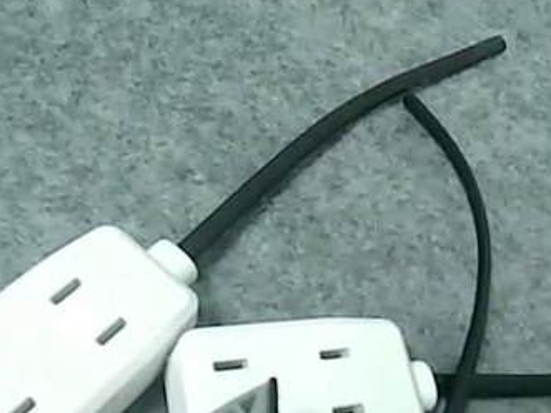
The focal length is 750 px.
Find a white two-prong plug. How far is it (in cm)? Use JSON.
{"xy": [34, 373], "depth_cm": 13.6}
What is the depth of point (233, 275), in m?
0.178
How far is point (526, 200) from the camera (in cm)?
21.0
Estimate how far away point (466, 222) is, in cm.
20.1
